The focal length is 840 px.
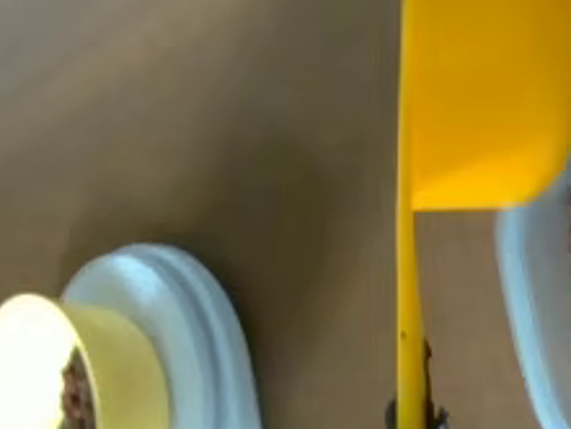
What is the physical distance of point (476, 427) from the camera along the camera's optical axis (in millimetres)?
336

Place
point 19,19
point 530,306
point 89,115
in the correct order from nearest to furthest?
point 530,306 → point 89,115 → point 19,19

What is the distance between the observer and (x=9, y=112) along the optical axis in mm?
637

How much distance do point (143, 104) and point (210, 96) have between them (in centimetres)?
6.4

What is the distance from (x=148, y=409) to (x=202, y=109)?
0.162 m

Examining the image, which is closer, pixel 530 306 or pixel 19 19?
pixel 530 306

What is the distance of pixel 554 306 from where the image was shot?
9.55 inches

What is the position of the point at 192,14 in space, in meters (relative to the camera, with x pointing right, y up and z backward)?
(-0.049, 0.112, -0.481)

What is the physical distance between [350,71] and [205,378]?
161 mm

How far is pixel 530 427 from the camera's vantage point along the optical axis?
31.7 centimetres

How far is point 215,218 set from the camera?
18.18 inches

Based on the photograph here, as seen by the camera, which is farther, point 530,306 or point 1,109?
point 1,109

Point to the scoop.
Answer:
[494, 24]

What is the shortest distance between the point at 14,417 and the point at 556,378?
329 mm

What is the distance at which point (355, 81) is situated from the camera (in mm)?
389

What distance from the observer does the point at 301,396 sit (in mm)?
412

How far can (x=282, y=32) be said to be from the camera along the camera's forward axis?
0.426 m

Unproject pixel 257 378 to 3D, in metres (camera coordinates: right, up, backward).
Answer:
(-0.012, -0.082, -0.436)
